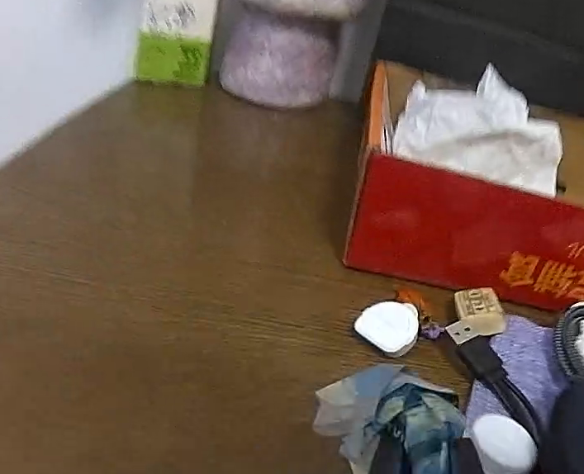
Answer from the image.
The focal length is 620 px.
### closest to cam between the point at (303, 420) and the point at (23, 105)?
The point at (303, 420).

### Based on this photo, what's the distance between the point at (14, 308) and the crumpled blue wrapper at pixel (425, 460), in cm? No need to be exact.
22 centimeters.

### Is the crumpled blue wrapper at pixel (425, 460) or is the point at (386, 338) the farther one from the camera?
The point at (386, 338).

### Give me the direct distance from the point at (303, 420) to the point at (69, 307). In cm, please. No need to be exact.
12 centimeters.

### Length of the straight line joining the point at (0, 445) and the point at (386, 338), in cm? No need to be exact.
17 centimeters.

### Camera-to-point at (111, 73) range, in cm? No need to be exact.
70 centimeters.

